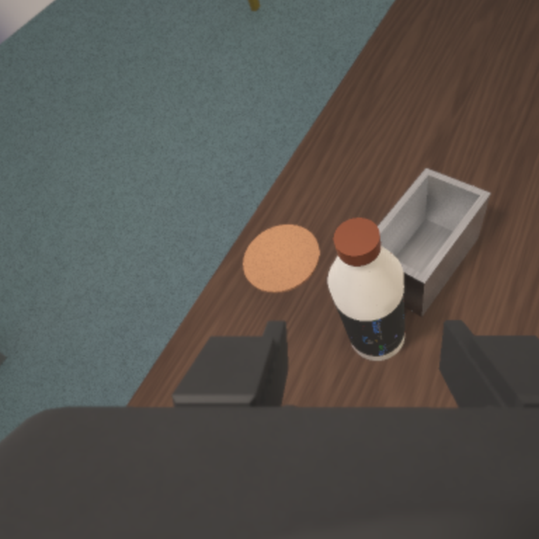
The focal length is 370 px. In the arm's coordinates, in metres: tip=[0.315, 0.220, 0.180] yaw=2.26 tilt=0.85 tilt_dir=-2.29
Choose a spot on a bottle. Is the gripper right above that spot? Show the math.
Bottle: at (368, 289)
Spot straight below the gripper: (393, 439)
Offset right in the picture ≈ -0.007 m
Offset up in the picture ≈ 0.083 m
Picture right, in the arm's axes = (cos(yaw), sin(yaw)) = (cos(2.26), sin(2.26)) = (-0.636, 0.772)
Picture up, in the arm's axes = (-sin(yaw), cos(yaw)) = (-0.772, -0.636)
Move = offset right × picture right + offset up × picture up = -0.007 × (-0.636, 0.772) + 0.083 × (-0.772, -0.636) = (-0.060, -0.058) m
New position = tip + move = (0.315, 0.220) + (-0.060, -0.058) = (0.255, 0.162) m
Distance to move = √((-0.060)² + (-0.058)²) = 0.083 m
Lined up (within 0.02 m)? 0.083 ≥ 0.02, so no
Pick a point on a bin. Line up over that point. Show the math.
Bin: at (428, 230)
Spot straight below the gripper: (393, 439)
Offset right in the picture ≈ 0.059 m
Offset up in the picture ≈ 0.227 m
Picture right, in the arm's axes = (cos(yaw), sin(yaw)) = (cos(2.26), sin(2.26)) = (-0.636, 0.772)
Picture up, in the arm's axes = (-sin(yaw), cos(yaw)) = (-0.772, -0.636)
Move = offset right × picture right + offset up × picture up = 0.059 × (-0.636, 0.772) + 0.227 × (-0.772, -0.636) = (-0.213, -0.099) m
New position = tip + move = (0.315, 0.220) + (-0.213, -0.099) = (0.102, 0.121) m
Distance to move = √((-0.213)² + (-0.099)²) = 0.235 m
Lined up to begin with (within 0.02 m)? 0.235 ≥ 0.02, so no
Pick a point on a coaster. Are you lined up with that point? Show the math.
Coaster: at (281, 258)
Spot straight below the gripper: (393, 439)
Offset right in the picture ≈ -0.120 m
Offset up in the picture ≈ 0.208 m
Picture right, in the arm's axes = (cos(yaw), sin(yaw)) = (cos(2.26), sin(2.26)) = (-0.636, 0.772)
Picture up, in the arm's axes = (-sin(yaw), cos(yaw)) = (-0.772, -0.636)
Move = offset right × picture right + offset up × picture up = -0.120 × (-0.636, 0.772) + 0.208 × (-0.772, -0.636) = (-0.084, -0.225) m
New position = tip + move = (0.315, 0.220) + (-0.084, -0.225) = (0.231, -0.005) m
Distance to move = √((-0.084)² + (-0.225)²) = 0.240 m
Lined up (within 0.02 m)? 0.240 ≥ 0.02, so no
